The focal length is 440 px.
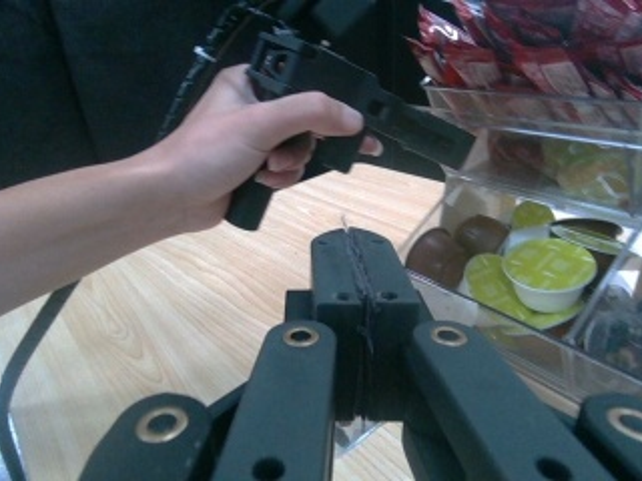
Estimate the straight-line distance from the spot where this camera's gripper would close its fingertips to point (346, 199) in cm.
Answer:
54.2

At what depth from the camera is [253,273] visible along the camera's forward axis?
0.48 m

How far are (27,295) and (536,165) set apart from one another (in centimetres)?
32.2

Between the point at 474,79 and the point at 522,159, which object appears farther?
the point at 522,159

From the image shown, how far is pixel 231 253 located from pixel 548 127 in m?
0.38

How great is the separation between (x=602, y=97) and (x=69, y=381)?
1.378 feet

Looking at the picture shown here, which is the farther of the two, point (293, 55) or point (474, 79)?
point (474, 79)

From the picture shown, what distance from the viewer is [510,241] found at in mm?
333

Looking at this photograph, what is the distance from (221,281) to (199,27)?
994 mm

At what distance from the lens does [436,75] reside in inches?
10.86

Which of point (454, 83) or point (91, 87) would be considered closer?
point (454, 83)

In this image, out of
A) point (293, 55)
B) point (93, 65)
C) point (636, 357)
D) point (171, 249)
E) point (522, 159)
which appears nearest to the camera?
point (293, 55)

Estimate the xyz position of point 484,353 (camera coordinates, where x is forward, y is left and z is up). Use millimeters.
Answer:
(68, -25, -17)

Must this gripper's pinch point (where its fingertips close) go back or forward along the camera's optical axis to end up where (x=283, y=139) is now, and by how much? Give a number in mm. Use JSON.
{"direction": "forward", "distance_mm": 121}

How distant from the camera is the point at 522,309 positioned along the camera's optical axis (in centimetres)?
29.7

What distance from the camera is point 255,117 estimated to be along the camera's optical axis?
0.732 feet

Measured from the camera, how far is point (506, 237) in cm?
33.9

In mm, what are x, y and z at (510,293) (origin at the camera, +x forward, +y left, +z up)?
(303, -130, -37)

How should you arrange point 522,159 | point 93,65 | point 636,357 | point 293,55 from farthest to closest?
1. point 93,65
2. point 522,159
3. point 636,357
4. point 293,55

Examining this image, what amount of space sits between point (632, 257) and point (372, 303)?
0.865ft

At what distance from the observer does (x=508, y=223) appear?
35.2 cm

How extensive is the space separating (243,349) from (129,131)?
1022 millimetres

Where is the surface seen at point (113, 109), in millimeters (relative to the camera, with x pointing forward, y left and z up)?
(1146, 555, 351)

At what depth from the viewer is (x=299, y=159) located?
246mm

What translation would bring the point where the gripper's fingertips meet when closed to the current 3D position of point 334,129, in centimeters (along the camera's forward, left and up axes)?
(11.5, -0.1, 6.4)

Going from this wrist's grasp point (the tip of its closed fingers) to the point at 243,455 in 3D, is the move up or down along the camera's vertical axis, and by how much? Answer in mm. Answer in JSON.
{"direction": "down", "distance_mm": 18}

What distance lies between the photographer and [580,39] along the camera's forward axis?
21.9cm
